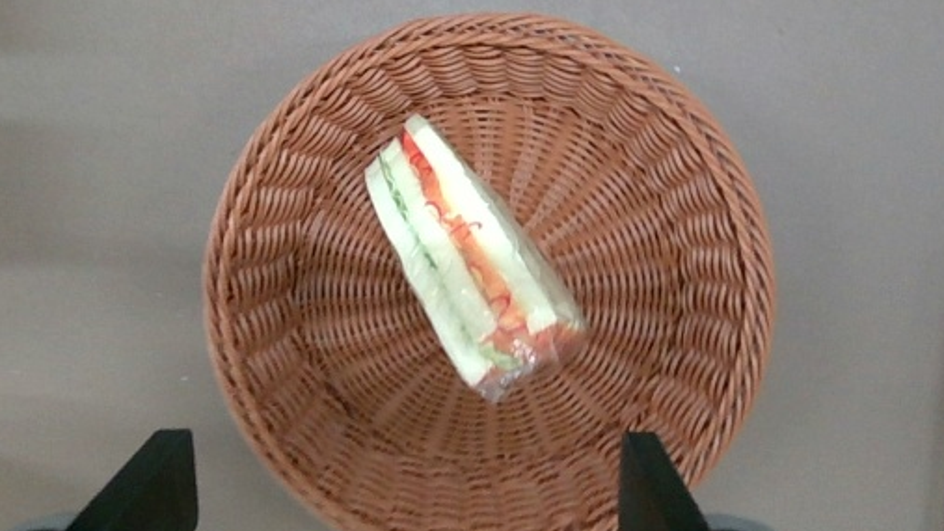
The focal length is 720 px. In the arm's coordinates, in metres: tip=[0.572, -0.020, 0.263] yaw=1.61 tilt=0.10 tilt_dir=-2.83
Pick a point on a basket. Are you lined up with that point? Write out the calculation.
Basket: pixel (648, 183)
Where the gripper would land: (446, 311)
Error right in the picture ≈ 0.109 m
Error up in the picture ≈ 0.050 m
Picture right, in the arm's axes = (cos(yaw), sin(yaw)) = (cos(1.61), sin(1.61)) = (-0.039, 0.999)
Picture up, in the arm's axes = (-sin(yaw), cos(yaw)) = (-0.999, -0.039)
Move = error right × picture right + error up × picture up = 0.109 × (-0.039, 0.999) + 0.050 × (-0.999, -0.039) = (-0.054, 0.107) m
New position = tip + move = (0.572, -0.020) + (-0.054, 0.107) = (0.518, 0.087) m
Distance to move = √((-0.054)² + 0.107²) = 0.120 m
Lined up (within 0.02 m)? 0.120 ≥ 0.02, so no
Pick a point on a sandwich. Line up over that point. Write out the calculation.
Sandwich: pixel (466, 254)
Where the gripper would land: (446, 311)
Error right in the picture ≈ 0.009 m
Error up in the picture ≈ 0.023 m
Picture right, in the arm's axes = (cos(yaw), sin(yaw)) = (cos(1.61), sin(1.61)) = (-0.039, 0.999)
Picture up, in the arm's axes = (-sin(yaw), cos(yaw)) = (-0.999, -0.039)
Move = error right × picture right + error up × picture up = 0.009 × (-0.039, 0.999) + 0.023 × (-0.999, -0.039) = (-0.023, 0.008) m
New position = tip + move = (0.572, -0.020) + (-0.023, 0.008) = (0.549, -0.012) m
Distance to move = √((-0.023)² + 0.008²) = 0.024 m
Lined up to begin with (within 0.02 m)? 0.024 ≥ 0.02, so no
